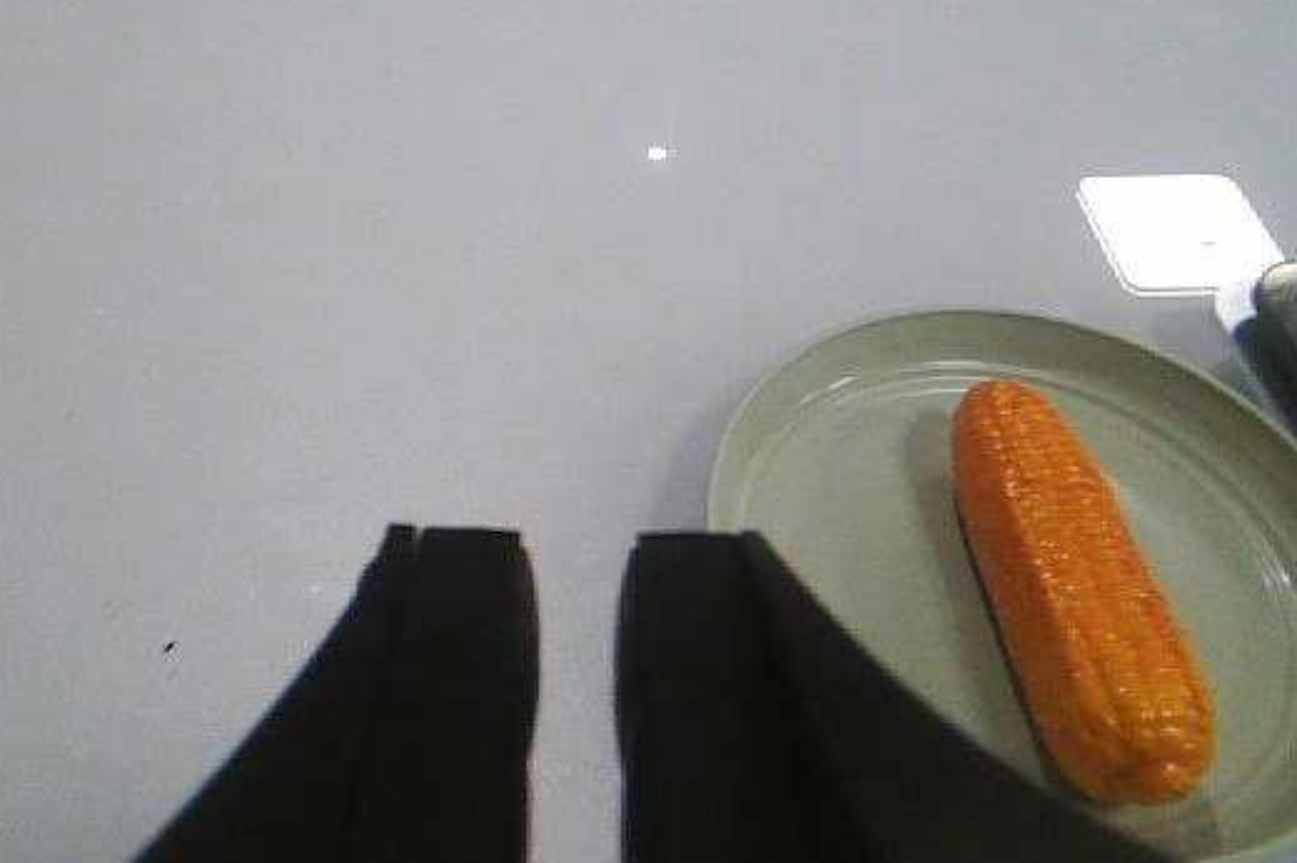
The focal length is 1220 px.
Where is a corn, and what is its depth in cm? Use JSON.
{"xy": [1106, 662], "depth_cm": 31.4}
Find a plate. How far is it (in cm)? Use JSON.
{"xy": [834, 467], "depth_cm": 40.5}
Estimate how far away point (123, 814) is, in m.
0.333
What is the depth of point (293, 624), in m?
0.375
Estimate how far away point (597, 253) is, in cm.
50.3
